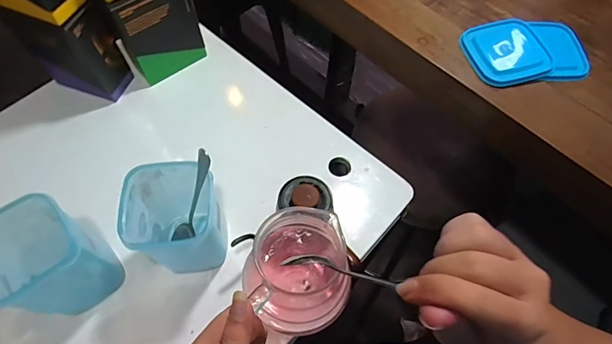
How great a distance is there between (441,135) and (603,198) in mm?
426

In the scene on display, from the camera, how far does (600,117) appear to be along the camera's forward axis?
443mm

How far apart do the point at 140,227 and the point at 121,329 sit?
15.7 cm

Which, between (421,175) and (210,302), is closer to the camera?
(210,302)

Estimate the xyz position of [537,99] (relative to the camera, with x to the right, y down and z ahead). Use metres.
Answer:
(0.281, -0.088, 0.453)

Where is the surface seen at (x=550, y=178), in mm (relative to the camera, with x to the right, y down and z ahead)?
(315, 8, 482)

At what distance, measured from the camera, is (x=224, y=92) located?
2.088 ft

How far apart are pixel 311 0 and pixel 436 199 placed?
1.567 feet

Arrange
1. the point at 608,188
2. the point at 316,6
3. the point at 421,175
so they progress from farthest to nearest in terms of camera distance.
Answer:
the point at 421,175, the point at 316,6, the point at 608,188

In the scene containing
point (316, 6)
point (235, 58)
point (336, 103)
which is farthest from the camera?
point (336, 103)

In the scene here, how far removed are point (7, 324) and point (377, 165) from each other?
0.544 meters

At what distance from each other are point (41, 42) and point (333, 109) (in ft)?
4.171

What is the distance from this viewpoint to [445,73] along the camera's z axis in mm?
477

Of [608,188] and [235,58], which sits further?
[235,58]

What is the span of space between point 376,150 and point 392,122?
0.082m

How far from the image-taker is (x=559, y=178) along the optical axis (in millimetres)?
464

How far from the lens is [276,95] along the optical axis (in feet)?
2.100

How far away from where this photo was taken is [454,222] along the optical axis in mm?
239

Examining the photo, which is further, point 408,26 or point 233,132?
point 233,132

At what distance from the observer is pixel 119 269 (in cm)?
51.1

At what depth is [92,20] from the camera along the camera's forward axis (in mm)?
547

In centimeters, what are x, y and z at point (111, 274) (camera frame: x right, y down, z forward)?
(-25.7, 13.5, 49.8)

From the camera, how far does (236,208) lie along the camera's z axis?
647 millimetres
